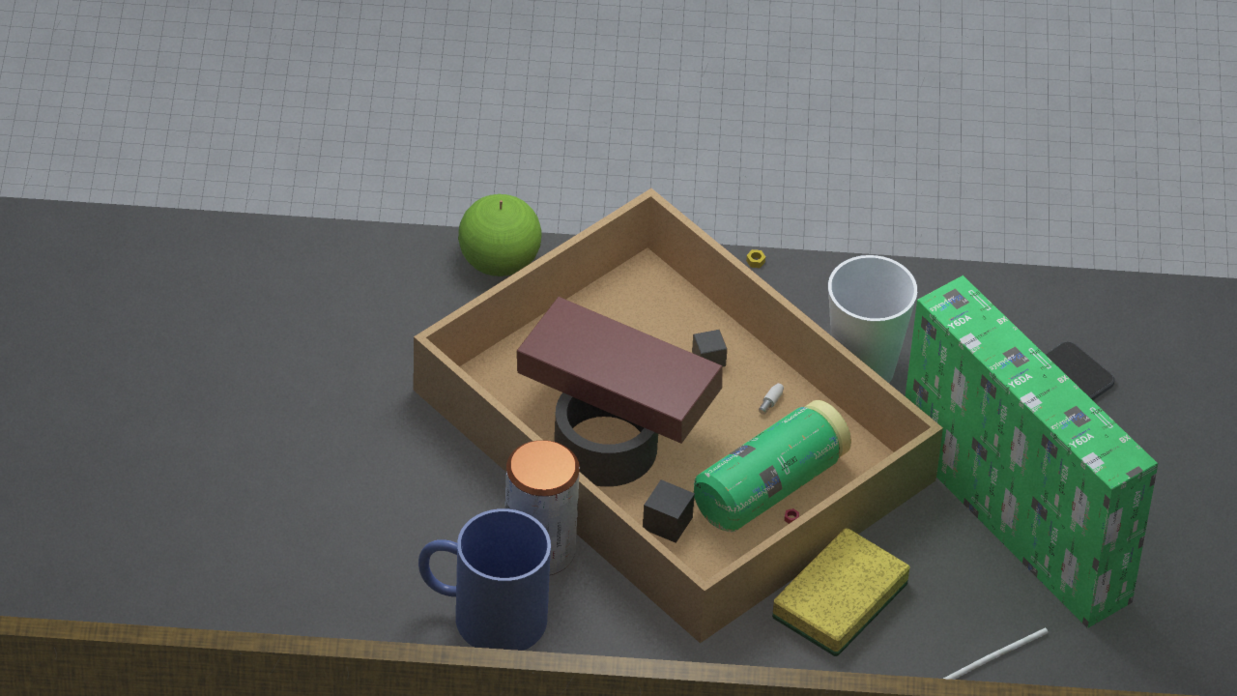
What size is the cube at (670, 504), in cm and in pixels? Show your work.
True size ≈ 4.7 cm
Edge pixels: (658, 534), (678, 487)
Size in the image = √((678 − 658)² + (534 − 487)²) = 51 px
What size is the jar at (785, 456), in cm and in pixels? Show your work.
True size ≈ 16.1 cm
Edge pixels: (701, 513), (843, 418)
Size in the image = √((843 − 701)² + (513 − 418)²) = 171 px
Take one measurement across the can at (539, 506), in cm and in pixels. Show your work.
True size ≈ 6.4 cm
Edge pixels: (505, 505), (577, 509)
Size in the image = √((577 − 505)² + (509 − 505)²) = 72 px
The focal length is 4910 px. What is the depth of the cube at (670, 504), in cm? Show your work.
Distance = focal length × true size / size in the image = 4910 × 4.7 / 51 = 452.5 cm
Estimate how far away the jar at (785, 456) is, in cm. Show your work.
Distance = focal length × true size / size in the image = 4910 × 16.1 / 171 = 462.3 cm
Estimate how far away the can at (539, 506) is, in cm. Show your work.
Distance = focal length × true size / size in the image = 4910 × 6.4 / 72 = 436.4 cm
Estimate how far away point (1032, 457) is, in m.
4.418
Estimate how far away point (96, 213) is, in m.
4.770
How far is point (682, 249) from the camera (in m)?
4.715
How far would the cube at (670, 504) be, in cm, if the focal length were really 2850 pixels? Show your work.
Distance = focal length × true size / size in the image = 2850 × 4.7 / 51 = 262.6 cm
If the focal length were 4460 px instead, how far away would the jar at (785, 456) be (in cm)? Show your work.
Distance = focal length × true size / size in the image = 4460 × 16.1 / 171 = 419.9 cm
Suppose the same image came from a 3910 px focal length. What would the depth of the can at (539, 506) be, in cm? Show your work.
Distance = focal length × true size / size in the image = 3910 × 6.4 / 72 = 347.6 cm
